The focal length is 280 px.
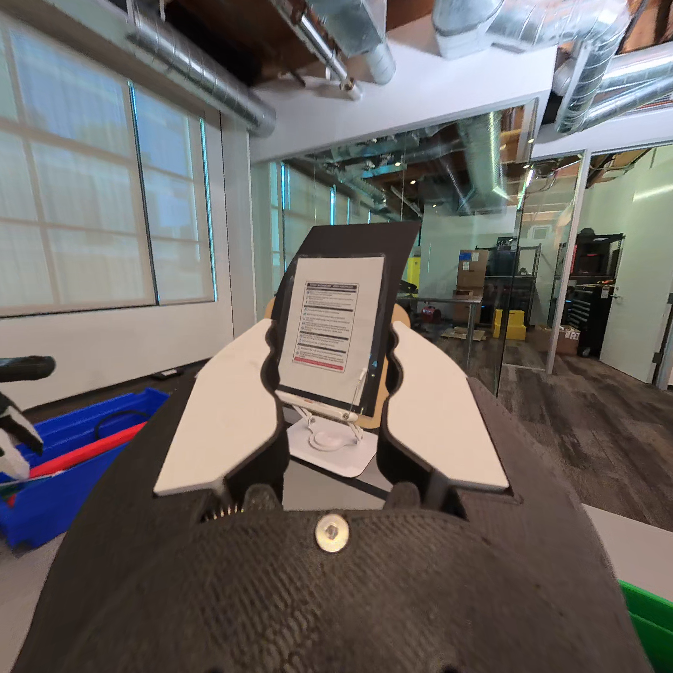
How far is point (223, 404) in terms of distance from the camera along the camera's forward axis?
0.08 m

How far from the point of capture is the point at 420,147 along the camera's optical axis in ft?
12.72

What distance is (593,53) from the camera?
187.5 cm

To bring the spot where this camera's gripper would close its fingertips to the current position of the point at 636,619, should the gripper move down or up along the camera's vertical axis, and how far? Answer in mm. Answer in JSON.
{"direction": "down", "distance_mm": 275}

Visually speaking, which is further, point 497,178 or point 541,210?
point 497,178

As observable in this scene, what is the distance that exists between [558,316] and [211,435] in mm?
4067

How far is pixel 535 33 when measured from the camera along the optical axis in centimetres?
184.2

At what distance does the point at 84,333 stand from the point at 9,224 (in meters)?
0.90

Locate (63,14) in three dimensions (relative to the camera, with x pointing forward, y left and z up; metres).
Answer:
(2.063, 1.991, 2.352)

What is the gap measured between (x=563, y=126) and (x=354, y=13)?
6.602 ft

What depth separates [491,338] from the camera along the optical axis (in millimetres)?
4948

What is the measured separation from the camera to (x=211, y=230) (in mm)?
3414

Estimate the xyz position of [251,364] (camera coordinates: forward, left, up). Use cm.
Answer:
(9.8, 2.9, -1.0)

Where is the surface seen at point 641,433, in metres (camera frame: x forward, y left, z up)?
(2.072, -2.239, -0.714)

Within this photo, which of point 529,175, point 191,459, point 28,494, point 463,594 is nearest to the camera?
point 463,594

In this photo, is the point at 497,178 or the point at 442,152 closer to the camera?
the point at 442,152

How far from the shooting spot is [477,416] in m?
0.08

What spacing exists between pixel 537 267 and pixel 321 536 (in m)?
5.89

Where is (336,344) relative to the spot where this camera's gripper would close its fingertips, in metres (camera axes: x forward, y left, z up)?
(0.414, -0.002, -0.022)

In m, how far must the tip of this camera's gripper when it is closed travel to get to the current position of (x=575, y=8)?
2.94

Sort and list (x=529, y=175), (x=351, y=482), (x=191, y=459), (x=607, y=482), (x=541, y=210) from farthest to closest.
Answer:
(x=541, y=210)
(x=529, y=175)
(x=607, y=482)
(x=351, y=482)
(x=191, y=459)

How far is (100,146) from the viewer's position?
2459 millimetres

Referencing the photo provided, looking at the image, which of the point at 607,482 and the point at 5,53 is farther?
the point at 5,53

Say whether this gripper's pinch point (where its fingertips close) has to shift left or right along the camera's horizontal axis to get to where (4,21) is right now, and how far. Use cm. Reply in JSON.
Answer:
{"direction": "left", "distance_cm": 226.0}

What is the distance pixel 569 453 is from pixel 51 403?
12.812 feet

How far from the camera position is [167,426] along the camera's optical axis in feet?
0.24

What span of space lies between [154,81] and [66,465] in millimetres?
3634
